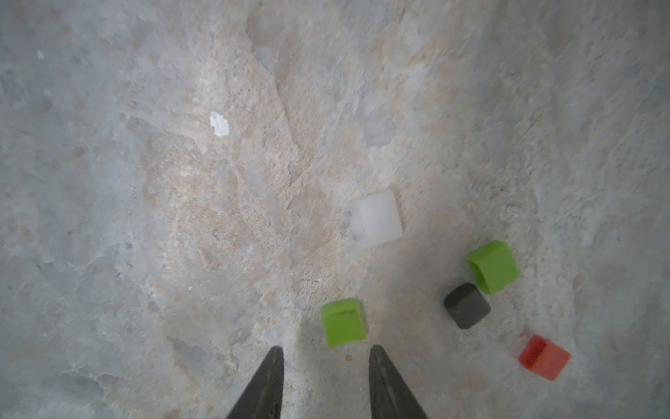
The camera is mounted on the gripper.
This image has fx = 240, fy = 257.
To reach the red cover located at (544,357), how far do I go left or right, up or down, forward or back?
Estimate: 112 millimeters to the right, 24 millimeters down and 18 millimeters forward.
To reach the black cover located at (467,306), how far do I go left or right, up or down, forward or back?
Estimate: 67 millimeters to the right, 4 millimeters up and 22 millimeters forward.
To reach the green cover located at (342,323), how far do I go left or right, up or down, forward or back?
Estimate: 7 millimeters to the right, 0 millimeters up and 16 millimeters forward.
To reach the white cover located at (377,220), how far do I go left or right, up or down, forward or back?
Estimate: 22 millimeters to the right, 42 millimeters up and 30 millimeters forward.
